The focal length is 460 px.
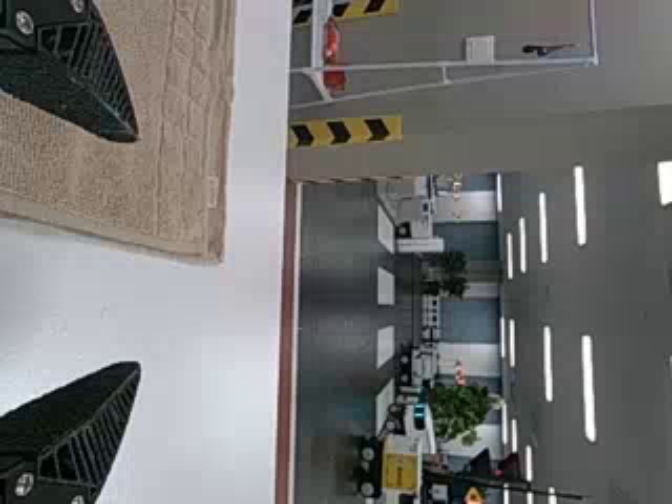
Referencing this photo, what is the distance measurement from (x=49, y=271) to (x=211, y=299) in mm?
178

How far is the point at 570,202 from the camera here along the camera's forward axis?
6.75 m

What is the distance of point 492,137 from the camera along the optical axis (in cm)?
225.6

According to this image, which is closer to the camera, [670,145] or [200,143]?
[200,143]

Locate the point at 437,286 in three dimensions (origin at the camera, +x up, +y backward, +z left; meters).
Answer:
(-0.969, -12.853, -2.818)

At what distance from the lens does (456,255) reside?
12489mm

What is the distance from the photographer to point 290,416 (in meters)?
3.02

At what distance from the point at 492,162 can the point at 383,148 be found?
671 millimetres

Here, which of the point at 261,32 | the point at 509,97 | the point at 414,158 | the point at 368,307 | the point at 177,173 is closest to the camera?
the point at 177,173

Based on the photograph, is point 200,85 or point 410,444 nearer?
point 200,85

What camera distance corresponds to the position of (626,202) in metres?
4.58

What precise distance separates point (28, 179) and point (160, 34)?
173 millimetres

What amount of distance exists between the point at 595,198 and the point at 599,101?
4140 millimetres

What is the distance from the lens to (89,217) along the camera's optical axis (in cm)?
25.9

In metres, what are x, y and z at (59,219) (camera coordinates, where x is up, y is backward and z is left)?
(0.017, -0.238, 0.149)

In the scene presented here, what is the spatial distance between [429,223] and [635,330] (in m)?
5.16

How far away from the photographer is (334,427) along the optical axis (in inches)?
164.48

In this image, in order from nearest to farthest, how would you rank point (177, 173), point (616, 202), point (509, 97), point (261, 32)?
1. point (177, 173)
2. point (261, 32)
3. point (509, 97)
4. point (616, 202)

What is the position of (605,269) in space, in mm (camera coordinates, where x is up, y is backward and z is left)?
(-201, -5217, -3022)

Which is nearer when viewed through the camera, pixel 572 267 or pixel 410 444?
pixel 410 444

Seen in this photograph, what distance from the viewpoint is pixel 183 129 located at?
14.26 inches

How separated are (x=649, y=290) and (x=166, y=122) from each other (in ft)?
15.47

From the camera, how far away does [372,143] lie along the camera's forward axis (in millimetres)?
2336
